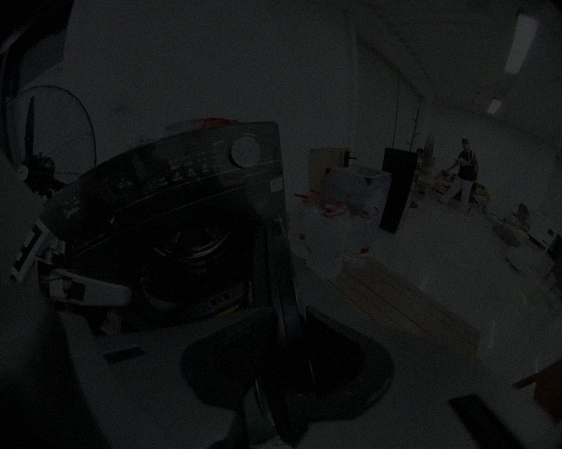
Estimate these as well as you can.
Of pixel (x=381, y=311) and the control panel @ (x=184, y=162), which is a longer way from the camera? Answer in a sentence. In this photo, of pixel (x=381, y=311) and the control panel @ (x=184, y=162), the more distant one is pixel (x=381, y=311).
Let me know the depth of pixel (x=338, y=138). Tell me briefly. Pixel (x=338, y=138) is at a depth of 136.9 cm.
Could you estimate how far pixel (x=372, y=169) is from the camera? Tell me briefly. From the lens, pixel (x=372, y=169) is about 142.0 cm away.
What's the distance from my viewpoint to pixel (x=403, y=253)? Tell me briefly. The picture puts pixel (x=403, y=253) at a depth of 135.3 cm.
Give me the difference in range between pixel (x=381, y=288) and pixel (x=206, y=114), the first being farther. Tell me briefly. The extra depth of pixel (x=381, y=288) over pixel (x=206, y=114) is 15.8 cm.
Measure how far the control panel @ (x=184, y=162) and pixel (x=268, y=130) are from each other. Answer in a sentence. The 3D distance between the control panel @ (x=184, y=162) and pixel (x=268, y=130) comes to 19.5 cm.
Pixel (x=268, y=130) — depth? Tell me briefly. Pixel (x=268, y=130) appears at a camera distance of 32.2 cm.
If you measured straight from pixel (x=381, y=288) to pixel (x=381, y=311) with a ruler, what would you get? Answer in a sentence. The segment joining pixel (x=381, y=288) and pixel (x=381, y=311) has a length of 20.6 cm.
